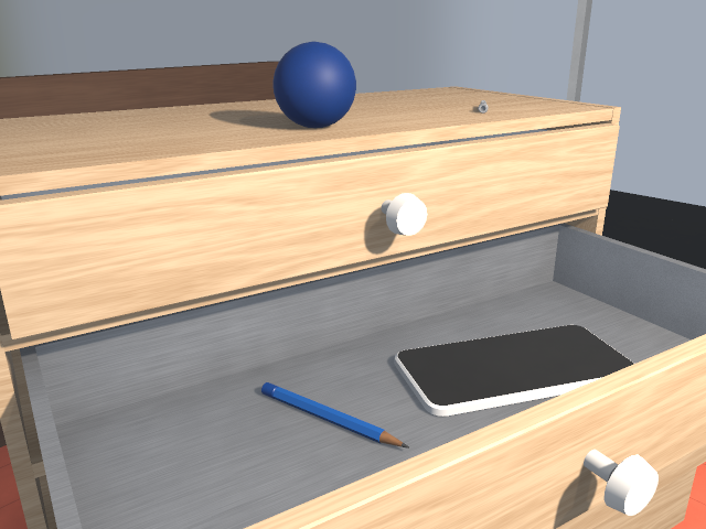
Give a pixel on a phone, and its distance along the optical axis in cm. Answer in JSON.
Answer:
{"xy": [506, 368], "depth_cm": 43.1}

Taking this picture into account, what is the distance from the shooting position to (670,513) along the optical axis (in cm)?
51.5

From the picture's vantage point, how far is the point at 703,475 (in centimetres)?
60.4

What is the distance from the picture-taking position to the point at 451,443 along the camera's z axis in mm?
259

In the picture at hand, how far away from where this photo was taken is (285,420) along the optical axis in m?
0.390

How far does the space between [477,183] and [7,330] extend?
315 millimetres

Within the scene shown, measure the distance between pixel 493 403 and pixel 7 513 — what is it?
1.493ft

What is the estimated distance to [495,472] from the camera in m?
0.265

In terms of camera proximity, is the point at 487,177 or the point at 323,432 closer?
the point at 323,432

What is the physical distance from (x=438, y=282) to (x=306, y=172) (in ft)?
0.617

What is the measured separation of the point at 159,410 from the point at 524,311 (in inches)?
12.15

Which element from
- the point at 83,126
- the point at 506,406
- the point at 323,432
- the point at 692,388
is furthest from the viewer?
the point at 83,126

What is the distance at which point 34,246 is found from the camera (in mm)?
309

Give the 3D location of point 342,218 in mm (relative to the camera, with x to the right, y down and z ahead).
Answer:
(-7, -30, 400)

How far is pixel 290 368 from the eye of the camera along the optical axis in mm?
448

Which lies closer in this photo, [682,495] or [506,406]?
[506,406]

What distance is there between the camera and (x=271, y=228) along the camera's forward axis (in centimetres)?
37.5

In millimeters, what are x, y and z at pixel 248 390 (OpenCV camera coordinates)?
(-71, 86, 421)

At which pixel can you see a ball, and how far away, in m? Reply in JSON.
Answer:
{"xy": [314, 85], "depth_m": 0.397}

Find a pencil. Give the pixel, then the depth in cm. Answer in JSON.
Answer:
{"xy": [331, 414], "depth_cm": 38.3}
